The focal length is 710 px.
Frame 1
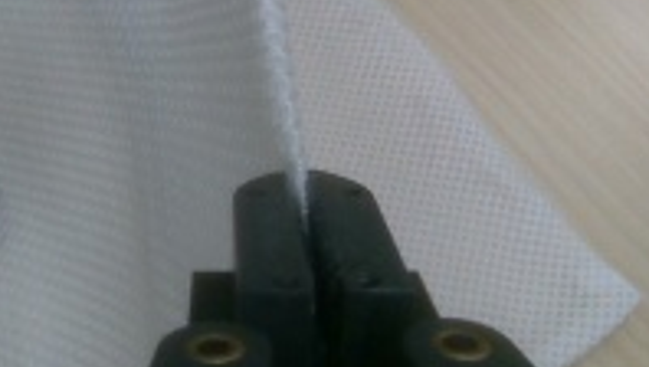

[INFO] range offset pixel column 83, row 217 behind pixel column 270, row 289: 14 centimeters
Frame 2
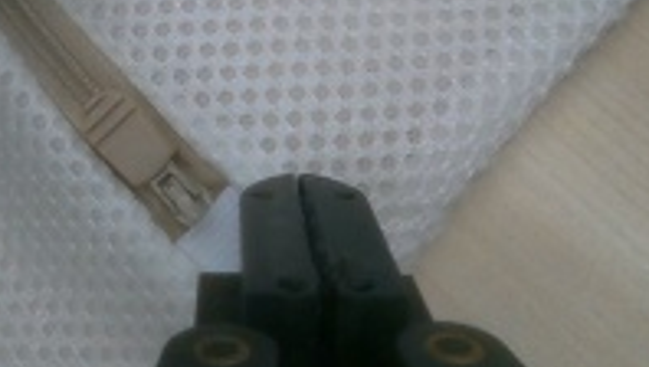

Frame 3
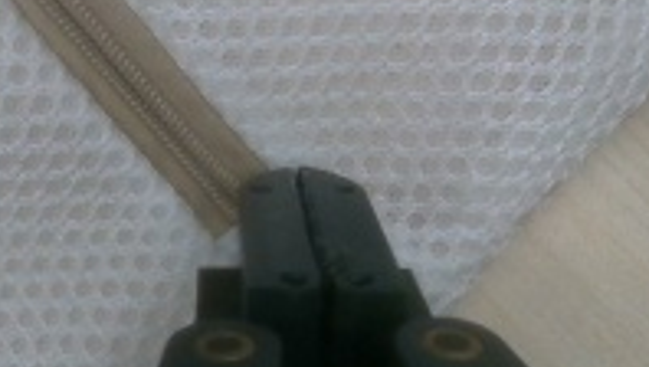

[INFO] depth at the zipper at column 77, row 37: 10 centimeters
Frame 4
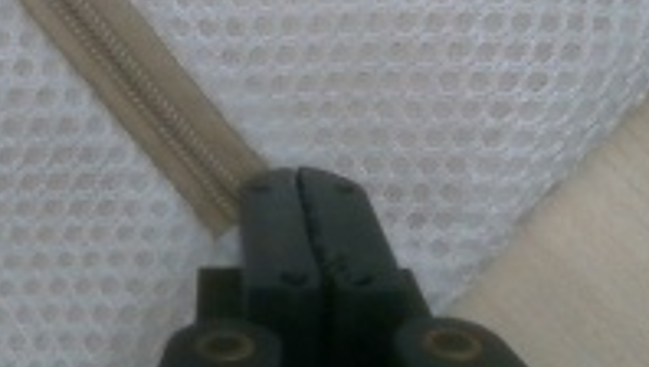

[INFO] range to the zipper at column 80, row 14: 11 centimeters
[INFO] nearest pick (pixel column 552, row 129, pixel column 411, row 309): pixel column 411, row 309
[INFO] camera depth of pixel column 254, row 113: 10 centimeters
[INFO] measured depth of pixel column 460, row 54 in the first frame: 29 centimeters
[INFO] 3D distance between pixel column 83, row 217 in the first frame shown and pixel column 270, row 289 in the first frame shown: 16 centimeters
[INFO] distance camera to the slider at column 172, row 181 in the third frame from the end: 12 centimeters
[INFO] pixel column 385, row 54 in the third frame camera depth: 10 centimeters
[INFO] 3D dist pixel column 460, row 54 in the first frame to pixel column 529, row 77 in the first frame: 3 centimeters
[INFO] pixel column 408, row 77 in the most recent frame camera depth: 10 centimeters
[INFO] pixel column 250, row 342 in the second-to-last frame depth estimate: 6 centimeters
